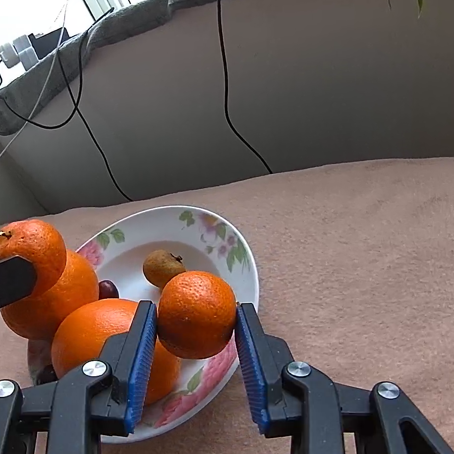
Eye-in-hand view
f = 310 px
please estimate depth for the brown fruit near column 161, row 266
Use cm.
Its depth is about 20.8 centimeters.
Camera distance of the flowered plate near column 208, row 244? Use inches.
The camera is 8.3 inches from the flowered plate near column 208, row 244.
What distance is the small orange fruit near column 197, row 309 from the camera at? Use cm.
I'd say 10.9 centimeters.
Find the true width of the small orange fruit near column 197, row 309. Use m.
Roughly 0.030 meters.
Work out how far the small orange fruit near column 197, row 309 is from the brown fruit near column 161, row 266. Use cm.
10.2 centimeters
